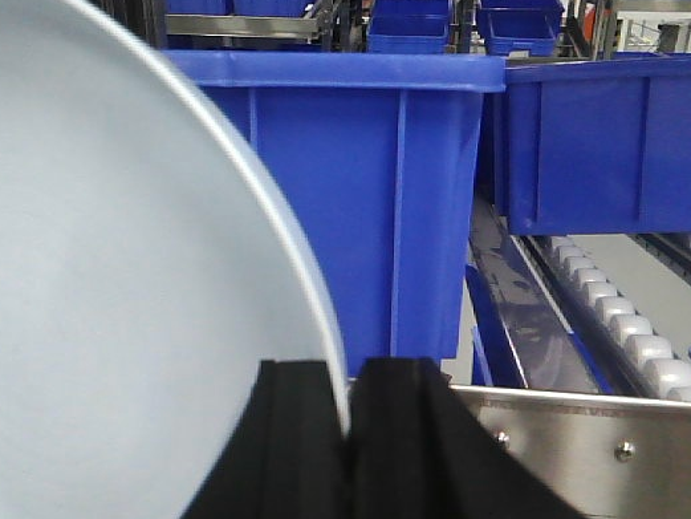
1. Quick one: depth of the point at (192, 250)?
a: 12.9 centimeters
b: 1.3 centimeters
c: 6.1 centimeters
d: 2.9 centimeters
a
2. Quick one: depth of the point at (585, 426)?
a: 6.3 centimeters
b: 18.6 centimeters
c: 10.8 centimeters
d: 32.0 centimeters
d
3. Quick one: depth of the plate seen at (77, 328)?
a: 14.9 centimeters
b: 27.7 centimeters
c: 51.4 centimeters
d: 8.0 centimeters
a
4. Quick one: depth of the point at (537, 517)?
a: 11.9 centimeters
b: 2.6 centimeters
c: 4.4 centimeters
d: 7.2 centimeters
d
5. Quick one: depth of the point at (109, 473)?
a: 15.6 centimeters
b: 8.6 centimeters
a
6. Quick one: depth of the point at (527, 459)?
a: 15.5 centimeters
b: 32.9 centimeters
c: 3.5 centimeters
d: 7.3 centimeters
b
7. How far is the point at (655, 209) from me, looking through this camera?
a: 117.7 centimeters
b: 207.7 centimeters
c: 66.7 centimeters
d: 37.8 centimeters
c
8. At what distance from the camera does the point at (563, 466) appear?
a: 32.8 centimeters
b: 53.3 centimeters
a
